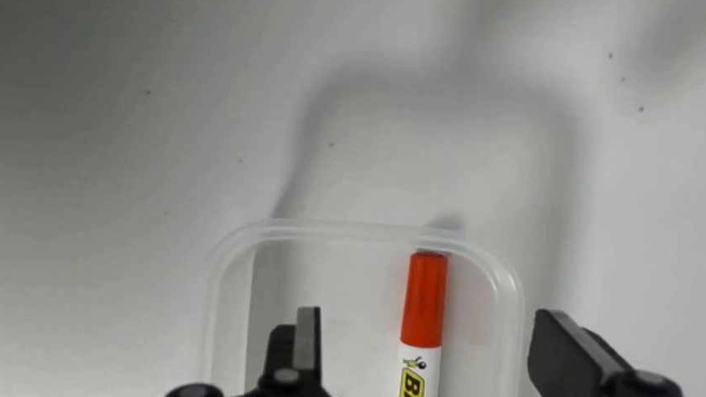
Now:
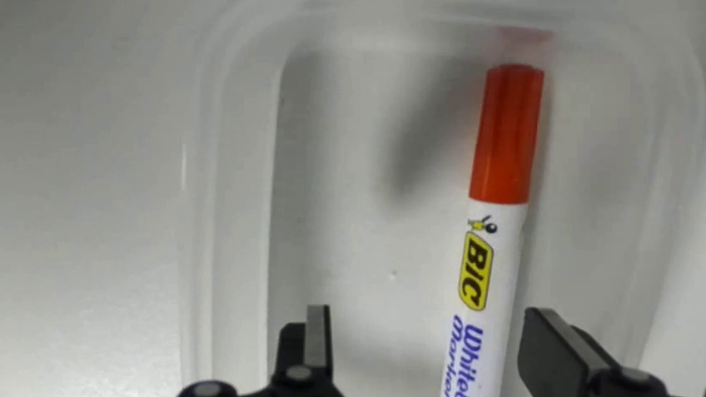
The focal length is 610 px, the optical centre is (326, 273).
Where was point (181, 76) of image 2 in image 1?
[193, 254]
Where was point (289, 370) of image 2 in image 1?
on the gripper
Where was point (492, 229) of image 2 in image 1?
[422, 366]
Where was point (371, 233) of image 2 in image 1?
[332, 367]
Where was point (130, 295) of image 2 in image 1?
out of view
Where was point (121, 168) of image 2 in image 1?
[141, 319]
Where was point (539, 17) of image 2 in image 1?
[447, 221]
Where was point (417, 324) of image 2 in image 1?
out of view
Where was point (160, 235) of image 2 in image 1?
[168, 370]
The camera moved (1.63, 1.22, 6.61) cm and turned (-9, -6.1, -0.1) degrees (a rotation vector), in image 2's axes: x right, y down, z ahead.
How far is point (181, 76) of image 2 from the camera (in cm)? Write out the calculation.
Same point in image 1: (193, 254)
Lens distortion: small
Without the rotation = (193, 254) rotated by (9, 6.1, 0.1) degrees = (258, 158)
Shift in y = 158 - 76 = 82 px
Pixels from centre = 158 - 273 = -115 px
Depth = (focal length * move down - pixels from centre * move ahead) / shift = (610 * 1.22 - (-115) * 6.61) / 82 = (744.2 - (-760.15)) / 82 = 1504.35 / 82 = 18.3 cm
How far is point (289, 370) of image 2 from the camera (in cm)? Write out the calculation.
Same point in image 1: it moves with the camera, so can't triangulate
Estimated depth ~ 12.6 cm
